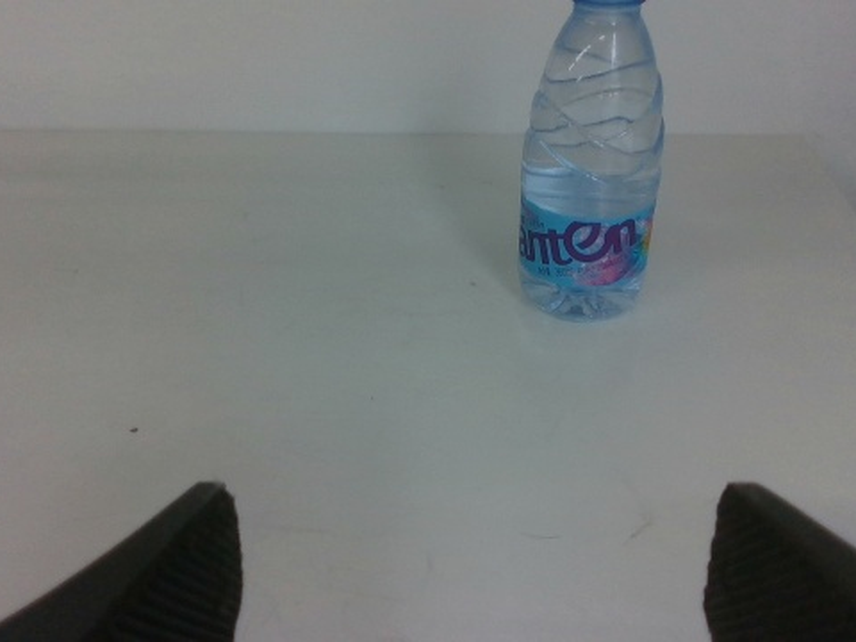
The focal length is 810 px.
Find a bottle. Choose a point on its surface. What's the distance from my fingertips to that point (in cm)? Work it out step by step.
Where the fingertips would meet: at (480, 534), depth ≈ 11.9 cm
Bottle: at (596, 134), depth ≈ 35.2 cm
Ahead = object depth − fingertip depth = 35.2 − 11.9 = 23.3 cm
Right of the fingertips ≈ 6.4 cm
Down from the fingertips ≈ -11.2 cm
Straight-line distance = √(ahead² + right² + down²) = √(23.3² + 6.4² + (-11.2)²) = 26.6 cm
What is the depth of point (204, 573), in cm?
10.2
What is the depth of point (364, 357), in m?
0.389
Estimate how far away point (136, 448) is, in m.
0.340
